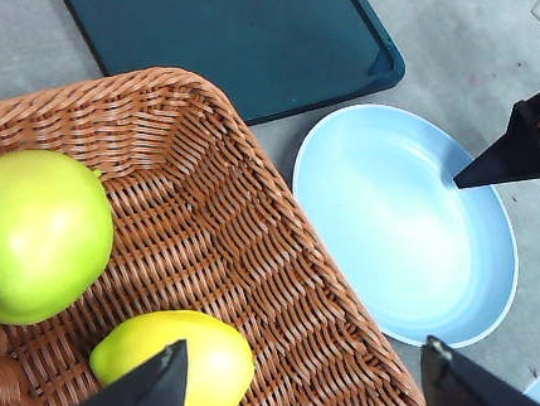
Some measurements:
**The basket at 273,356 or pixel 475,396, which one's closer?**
pixel 475,396

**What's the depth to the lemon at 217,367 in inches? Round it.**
11

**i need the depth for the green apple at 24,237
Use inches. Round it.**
10

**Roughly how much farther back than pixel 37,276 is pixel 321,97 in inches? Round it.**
9

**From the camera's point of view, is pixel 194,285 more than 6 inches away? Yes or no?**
yes

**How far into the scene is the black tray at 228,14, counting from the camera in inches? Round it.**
19

